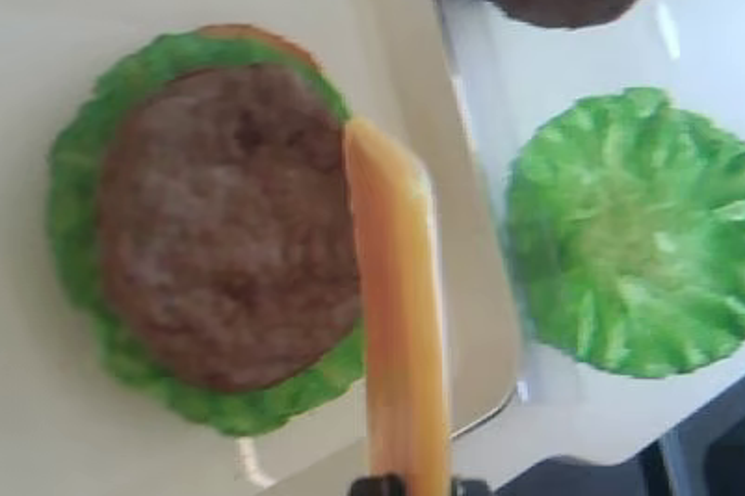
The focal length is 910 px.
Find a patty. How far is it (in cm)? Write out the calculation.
Pixel: (223, 208)
Opposite edges: (206, 69), (242, 390)
Apparent size = sqrt((242 - 206)^2 + (390 - 69)^2) = 323 px
Actual size: about 8.8 cm
Depth = focal length * actual size / apparent size = 910 * 8.8 / 323 = 24.8 cm
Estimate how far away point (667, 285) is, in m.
0.36
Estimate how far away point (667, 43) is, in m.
0.49
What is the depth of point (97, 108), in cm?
24.9
